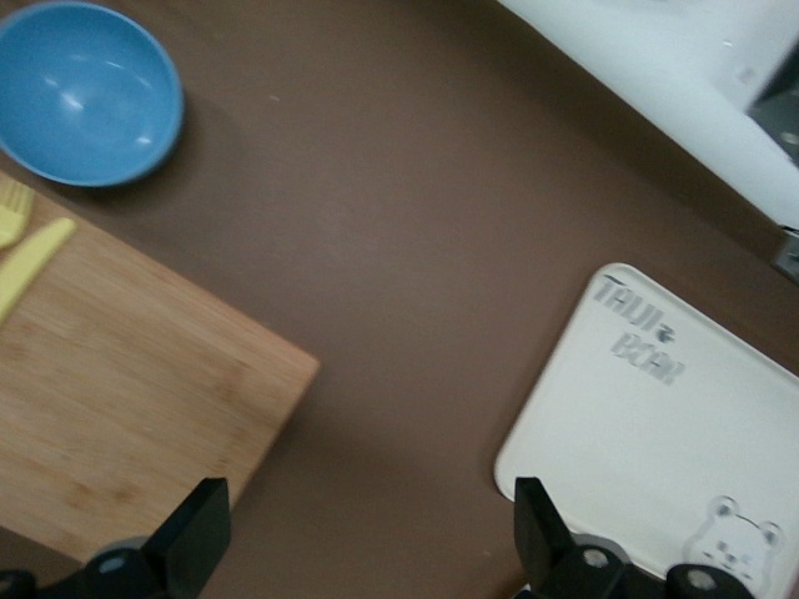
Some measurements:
For a straight-on approach to the blue bowl at x=90, y=86, shift the end effector ten inches left and nine inches up.
The wooden cutting board at x=142, y=389 is at a depth of sixteen inches.
Depth-wise, along the approach, the blue bowl at x=90, y=86 lies in front of the fingers by ten inches.
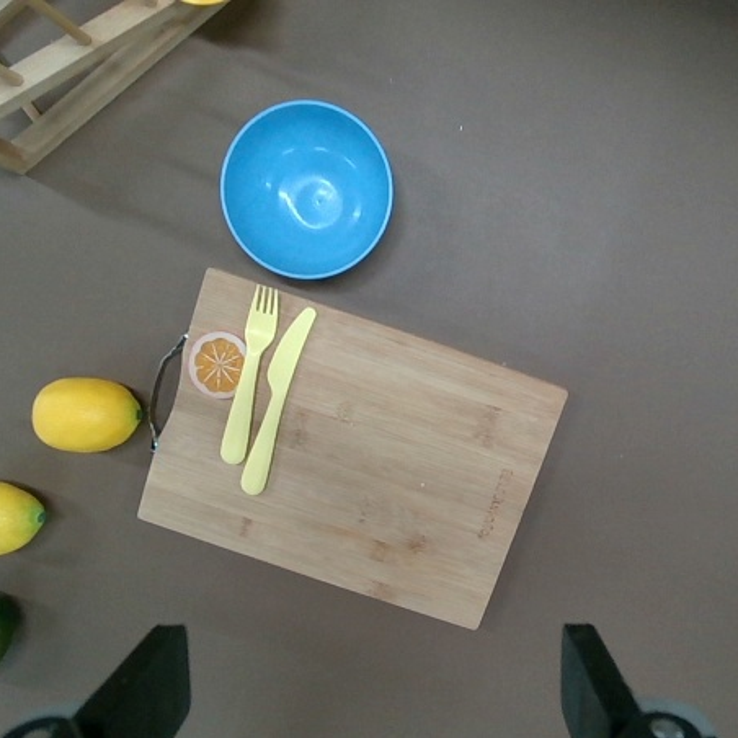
For a straight-on approach to the orange at x=217, y=355, shift the end effector six inches left and three inches up.
The blue bowl at x=307, y=180 is at a depth of twenty-one inches.
Depth-wise, along the approach, the wooden cutting board at x=413, y=441 lies in front of the fingers by fifteen inches.
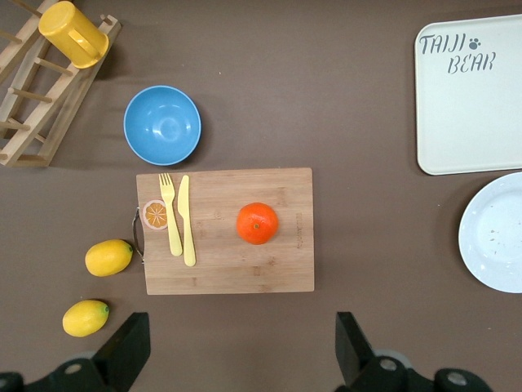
The orange at x=258, y=222 is at a depth of twenty-one inches.
Depth-wise, along the approach, the cutting board at x=231, y=265 lies in front of the fingers by seventeen inches.
